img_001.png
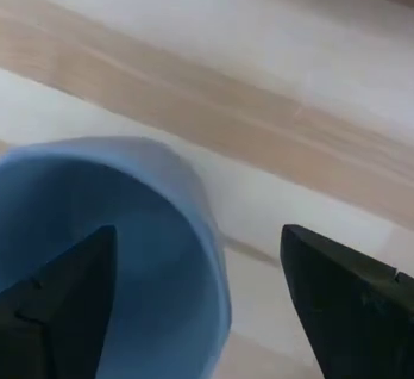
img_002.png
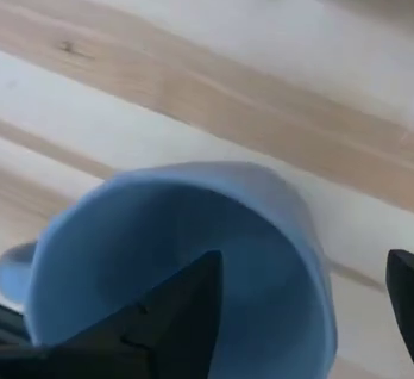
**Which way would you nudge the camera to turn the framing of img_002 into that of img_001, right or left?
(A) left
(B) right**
(B) right

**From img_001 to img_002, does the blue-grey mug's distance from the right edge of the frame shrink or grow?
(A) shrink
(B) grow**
(A) shrink

